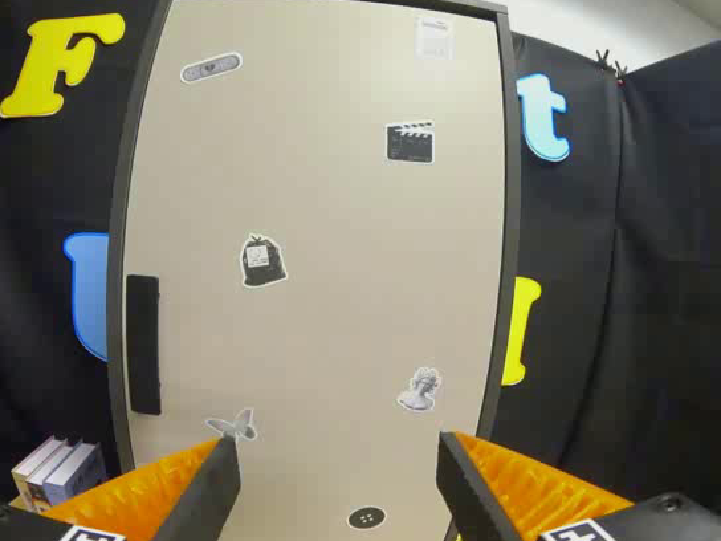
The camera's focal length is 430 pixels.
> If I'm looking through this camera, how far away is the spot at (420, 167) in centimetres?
About 38.4 centimeters
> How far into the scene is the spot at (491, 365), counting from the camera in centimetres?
About 40.1 centimeters
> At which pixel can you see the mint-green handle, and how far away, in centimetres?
Not visible
